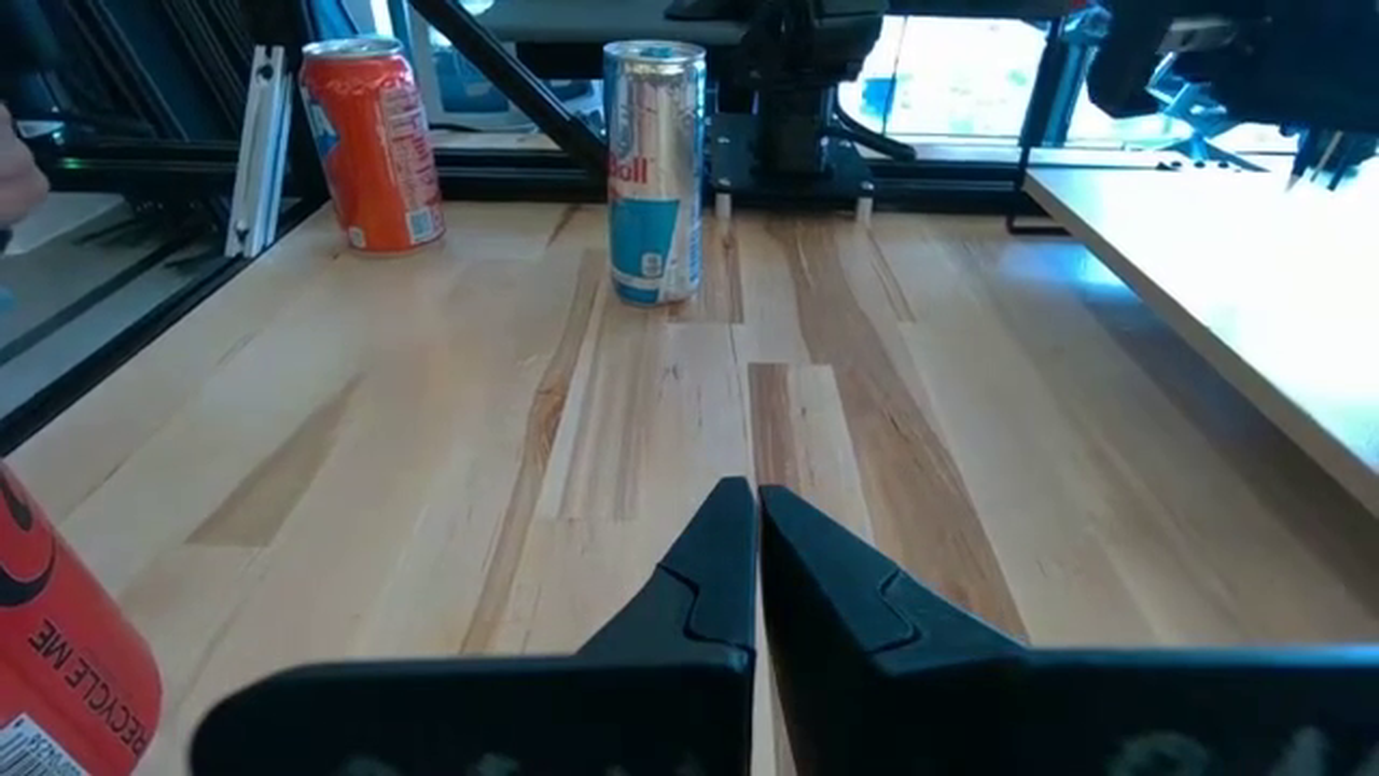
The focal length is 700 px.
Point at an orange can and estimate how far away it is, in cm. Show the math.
Location: (371, 141)
Edge pixels: (326, 156), (428, 128)
Apparent size = √((428 - 326)² + (156 - 128)²) = 106 px
Actual size ≈ 6.1 cm
Distance from the camera = focal length · actual size / apparent size = 700 · 6.1 / 106 = 40.3 cm
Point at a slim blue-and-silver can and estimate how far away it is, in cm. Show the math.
Location: (653, 167)
Edge pixels: (655, 42), (655, 302)
Apparent size = 302 - 42 = 260 px
Actual size ≈ 13.6 cm
Distance from the camera = focal length · actual size / apparent size = 700 · 13.6 / 260 = 36.6 cm
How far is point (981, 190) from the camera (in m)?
0.54
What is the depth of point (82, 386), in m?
0.33
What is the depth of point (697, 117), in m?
0.36
